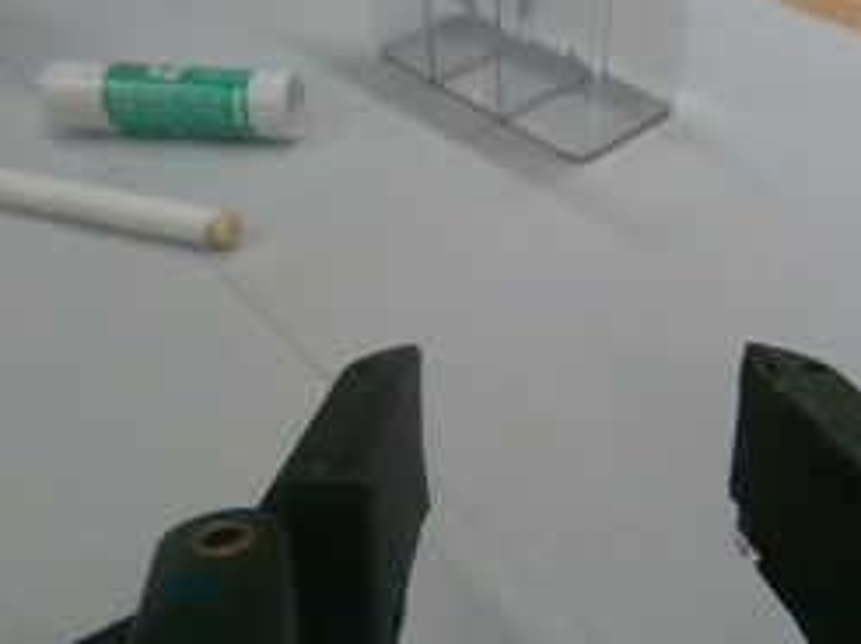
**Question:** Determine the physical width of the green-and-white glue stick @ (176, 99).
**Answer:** 1.0 inches

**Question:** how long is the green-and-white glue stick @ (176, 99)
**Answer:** 3.9 inches

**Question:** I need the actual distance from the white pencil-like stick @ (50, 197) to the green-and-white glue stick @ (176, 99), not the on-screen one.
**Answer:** 2.2 inches

